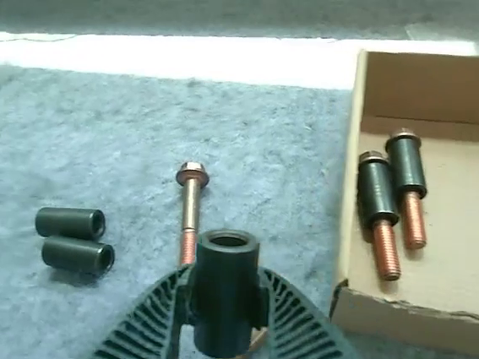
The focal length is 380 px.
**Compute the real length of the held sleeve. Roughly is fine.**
around 4 cm

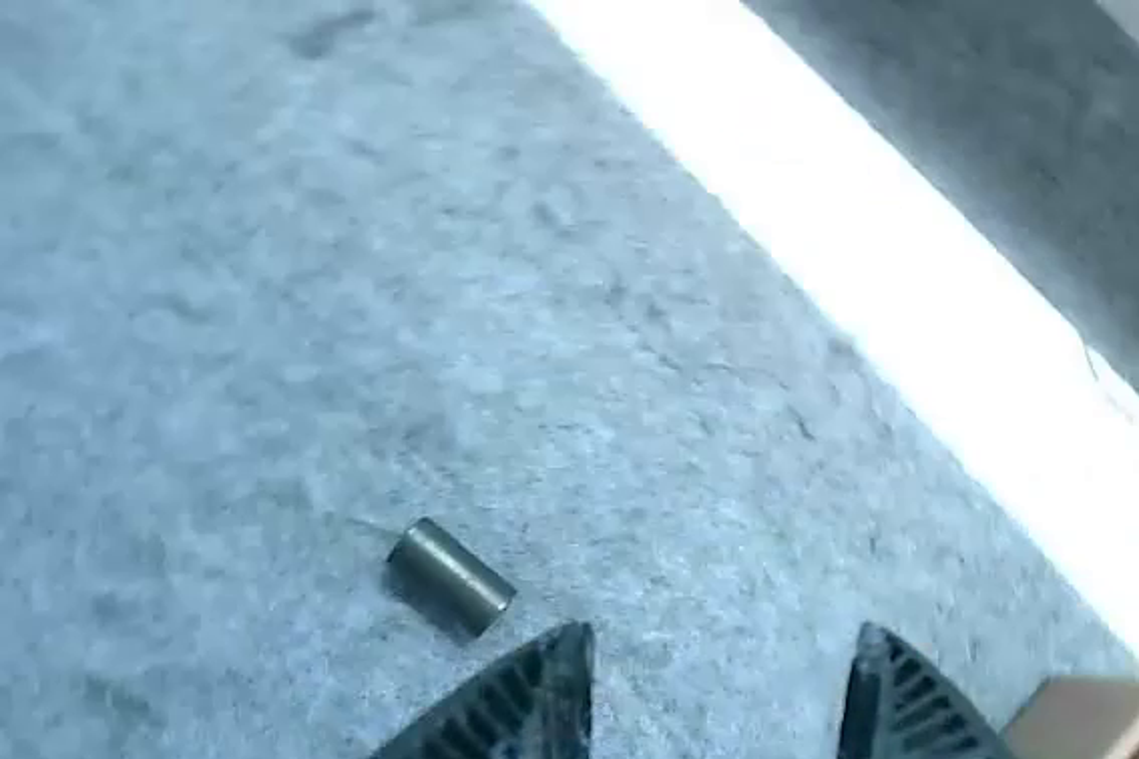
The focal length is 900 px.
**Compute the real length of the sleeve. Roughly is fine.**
around 3 cm

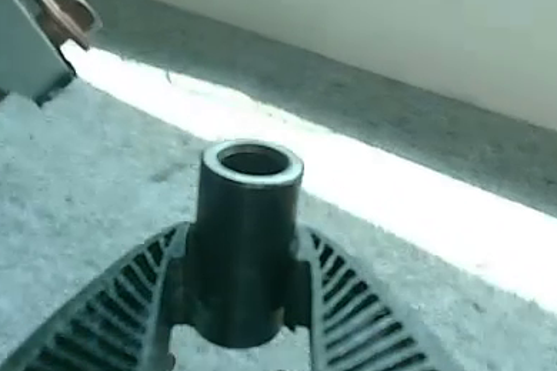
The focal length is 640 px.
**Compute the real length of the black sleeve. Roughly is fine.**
around 4 cm

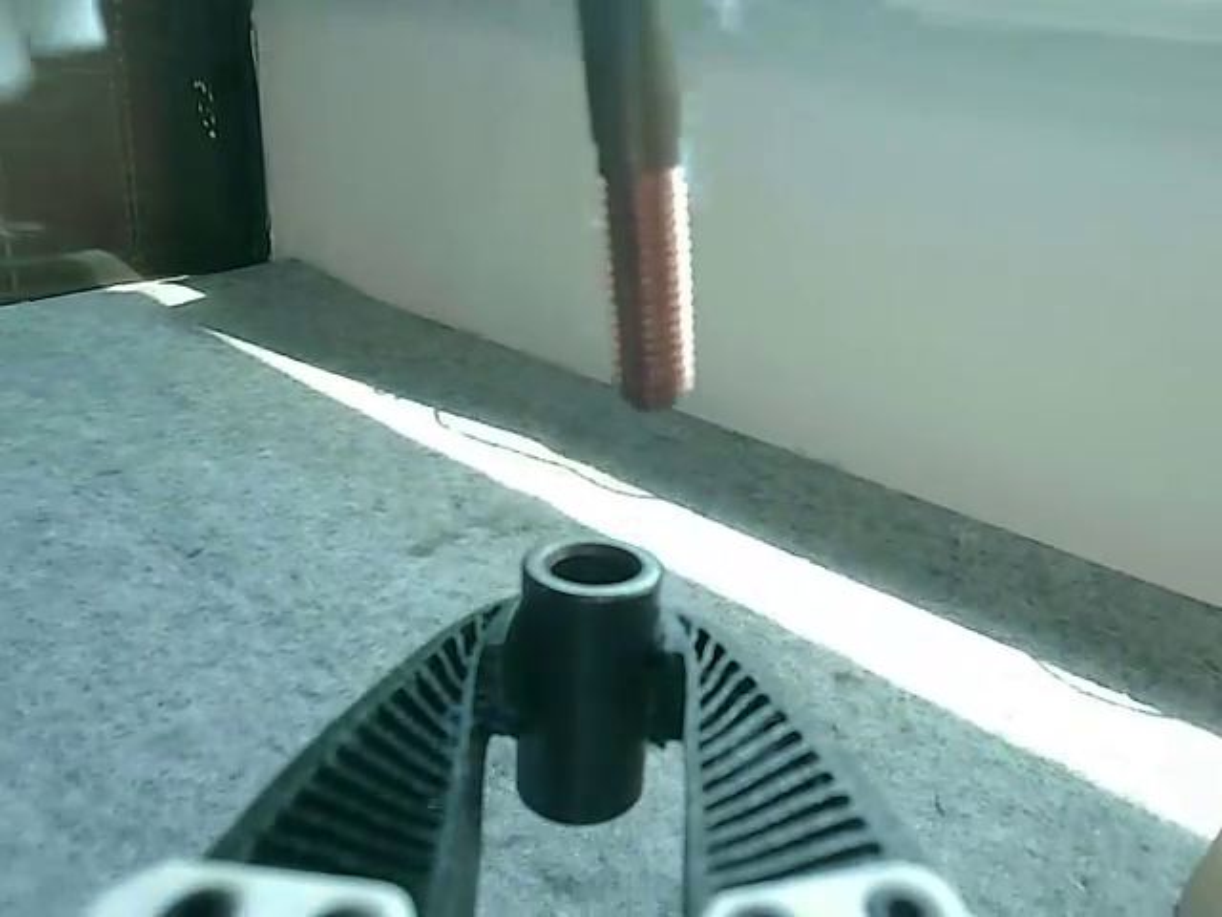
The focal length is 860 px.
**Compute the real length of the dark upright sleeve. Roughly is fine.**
around 4 cm

